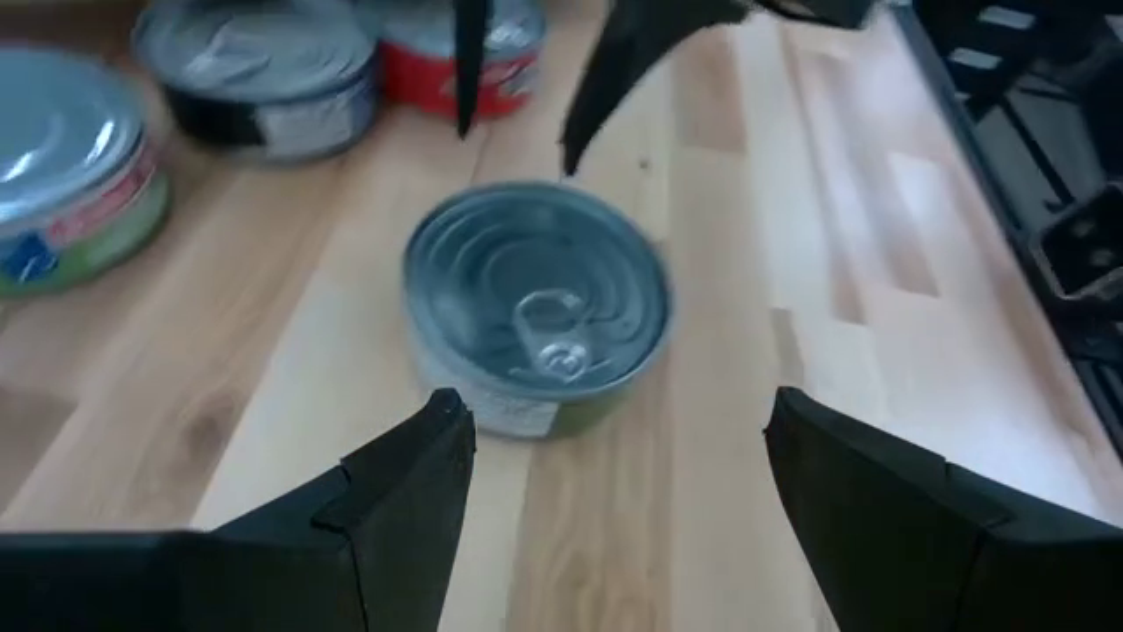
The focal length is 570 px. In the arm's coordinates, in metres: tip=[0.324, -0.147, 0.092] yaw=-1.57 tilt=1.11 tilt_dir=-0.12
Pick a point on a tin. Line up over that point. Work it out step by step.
Tin: at (83, 183)
Spot straight below the gripper: (543, 557)
Error right in the picture ≈ -0.152 m
Error up in the picture ≈ 0.085 m
Picture right, in the arm's axes = (cos(yaw), sin(yaw)) = (cos(-1.57), sin(-1.57)) = (0.001, -1.000)
Picture up, in the arm's axes = (-sin(yaw), cos(yaw)) = (1.000, 0.001)
Move = error right × picture right + error up × picture up = -0.152 × (0.001, -1.000) + 0.085 × (1.000, 0.001) = (0.085, 0.152) m
Target = tip + move = (0.324, -0.147) + (0.085, 0.152) = (0.409, 0.005) m
Distance to move = √(0.085² + 0.152²) = 0.174 m
Already lined up (within 0.02 m)? 0.174 ≥ 0.02, so no
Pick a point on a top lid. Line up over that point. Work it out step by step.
Top lid: at (536, 280)
Spot straight below the gripper: (543, 557)
Error right in the picture ≈ -0.013 m
Error up in the picture ≈ 0.073 m
Picture right, in the arm's axes = (cos(yaw), sin(yaw)) = (cos(-1.57), sin(-1.57)) = (0.001, -1.000)
Picture up, in the arm's axes = (-sin(yaw), cos(yaw)) = (1.000, 0.001)
Move = error right × picture right + error up × picture up = -0.013 × (0.001, -1.000) + 0.073 × (1.000, 0.001) = (0.073, 0.013) m
Target = tip + move = (0.324, -0.147) + (0.073, 0.013) = (0.397, -0.134) m
Distance to move = √(0.073² + 0.013²) = 0.074 m
Already lined up (within 0.02 m)? 0.074 ≥ 0.02, so no
